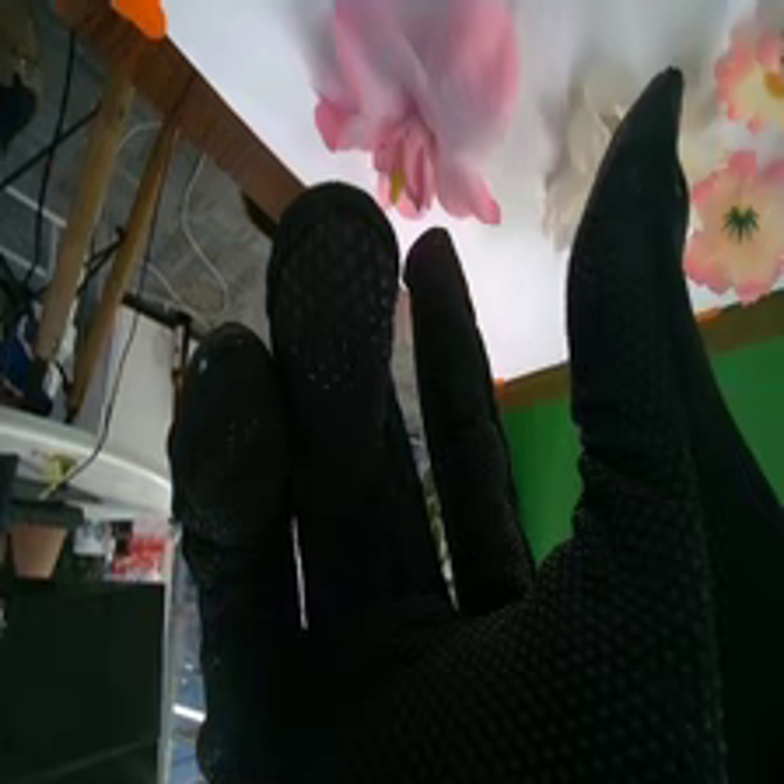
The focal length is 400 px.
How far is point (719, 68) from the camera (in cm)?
15.0
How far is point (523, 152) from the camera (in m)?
0.181
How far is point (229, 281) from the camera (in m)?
1.829
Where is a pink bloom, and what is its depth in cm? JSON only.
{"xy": [750, 78], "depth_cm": 14.9}
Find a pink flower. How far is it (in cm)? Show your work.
Pixel: (425, 92)
Endpoints: (321, 96), (509, 113)
Span in the image = sqrt((509 - 321)^2 + (113 - 96)^2) = 189 px
Real span ≈ 7.4 cm
Distance from the camera = focal length * real span / span in the image = 400 * 7.4 / 189 = 15.7 cm
